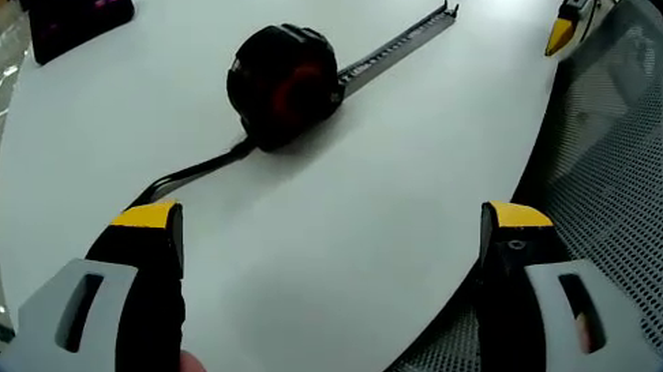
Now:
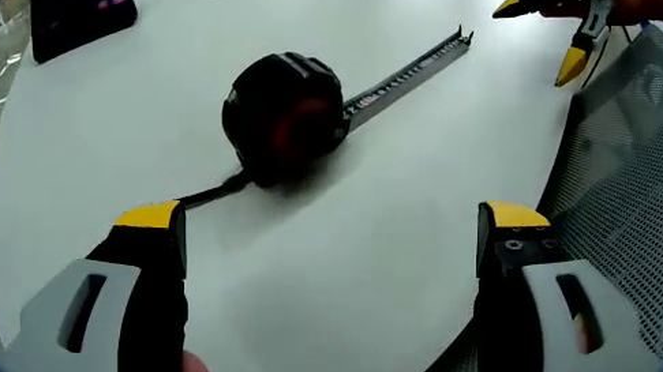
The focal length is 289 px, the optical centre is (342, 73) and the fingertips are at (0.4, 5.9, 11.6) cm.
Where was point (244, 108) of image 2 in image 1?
[247, 75]
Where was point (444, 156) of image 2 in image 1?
[435, 117]
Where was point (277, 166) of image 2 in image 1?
[279, 131]
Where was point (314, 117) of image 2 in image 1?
[310, 80]
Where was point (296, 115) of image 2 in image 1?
[293, 79]
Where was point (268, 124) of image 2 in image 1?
[268, 89]
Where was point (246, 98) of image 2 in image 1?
[247, 66]
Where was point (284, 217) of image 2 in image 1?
[287, 177]
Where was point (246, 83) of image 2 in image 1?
[247, 52]
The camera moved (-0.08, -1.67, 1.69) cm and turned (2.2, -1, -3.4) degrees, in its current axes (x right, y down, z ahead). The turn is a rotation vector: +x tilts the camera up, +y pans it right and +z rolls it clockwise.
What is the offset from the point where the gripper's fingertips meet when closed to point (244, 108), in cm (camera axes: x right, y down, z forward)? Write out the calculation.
Match in image 1: (247, 75)
Lens distortion: too large to triangulate
Estimated depth ≈ 16.8 cm
Right of the camera ≈ -5.9 cm
Down from the camera ≈ 2.1 cm
From the fingertips = (right, down, depth) - fingertips = (-5.9, 2.1, 16.8) - (0.4, 5.9, 11.6) = (-6.3, -3.8, 5.2) cm
Between the fingers? no
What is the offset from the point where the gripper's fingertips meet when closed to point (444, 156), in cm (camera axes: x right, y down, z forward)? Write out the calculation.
Match in image 1: (435, 117)
Lens distortion: too large to triangulate
Estimated depth ≈ 23.0 cm
Right of the camera ≈ 8.8 cm
Down from the camera ≈ 7.1 cm
From the fingertips = (right, down, depth) - fingertips = (8.8, 7.1, 23.0) - (0.4, 5.9, 11.6) = (8.4, 1.2, 11.4) cm
Between the fingers? no
